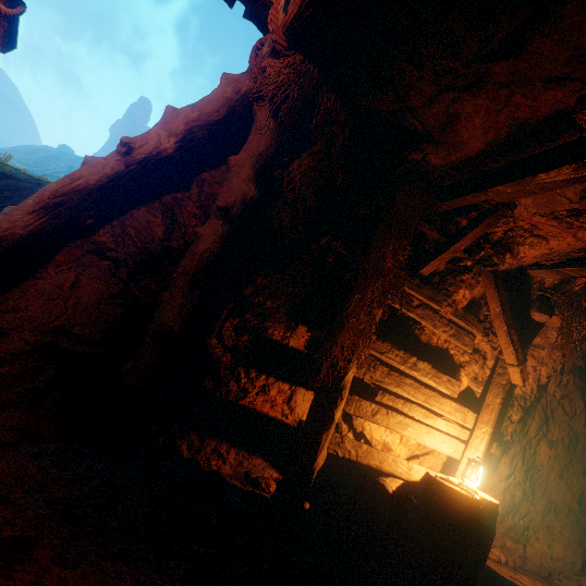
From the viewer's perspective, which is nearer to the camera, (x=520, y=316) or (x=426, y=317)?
(x=426, y=317)

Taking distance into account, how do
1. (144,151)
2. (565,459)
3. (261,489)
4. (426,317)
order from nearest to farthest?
(144,151) < (261,489) < (426,317) < (565,459)

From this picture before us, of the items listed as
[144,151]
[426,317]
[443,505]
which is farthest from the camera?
[426,317]

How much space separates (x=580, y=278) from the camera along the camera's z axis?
4.90 m

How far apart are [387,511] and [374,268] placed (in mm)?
2948

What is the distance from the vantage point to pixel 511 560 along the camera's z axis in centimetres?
593

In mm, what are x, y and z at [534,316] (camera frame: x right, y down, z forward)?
(3448, 349, 5103)

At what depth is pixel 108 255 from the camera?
336 centimetres

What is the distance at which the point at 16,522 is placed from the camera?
74.1 inches

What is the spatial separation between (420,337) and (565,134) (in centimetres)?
276

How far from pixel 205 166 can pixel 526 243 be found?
404 cm

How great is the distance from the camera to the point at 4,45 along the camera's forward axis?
305 cm

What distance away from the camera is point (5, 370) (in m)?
2.80

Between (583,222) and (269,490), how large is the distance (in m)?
4.69

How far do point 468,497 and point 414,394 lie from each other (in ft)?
4.41

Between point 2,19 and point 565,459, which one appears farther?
point 565,459

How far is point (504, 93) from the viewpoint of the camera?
3.13 m

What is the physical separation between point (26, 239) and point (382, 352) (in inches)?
158

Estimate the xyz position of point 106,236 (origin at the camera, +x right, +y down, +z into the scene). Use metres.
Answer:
(-1.84, -0.54, 3.38)

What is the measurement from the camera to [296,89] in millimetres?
3170

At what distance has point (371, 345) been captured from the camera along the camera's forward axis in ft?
14.7

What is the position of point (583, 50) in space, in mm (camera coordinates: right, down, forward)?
(2017, -1681, 2561)

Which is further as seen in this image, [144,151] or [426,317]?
[426,317]
